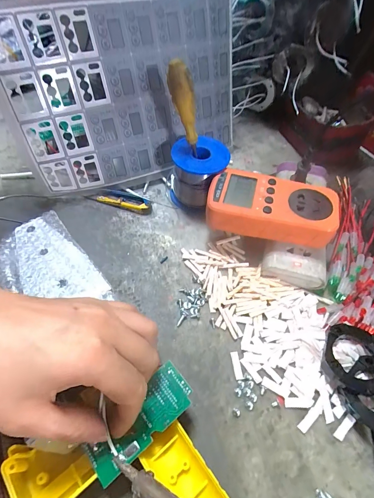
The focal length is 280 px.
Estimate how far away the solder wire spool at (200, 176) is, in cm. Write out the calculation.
Edges: (200, 135), (200, 208)
Physical size ≈ 8.8 cm
Apparent size = 208 − 135 = 73 px
Distance from the camera = focal length × physical size / apparent size = 280 × 8.8 / 73 = 33.8 cm
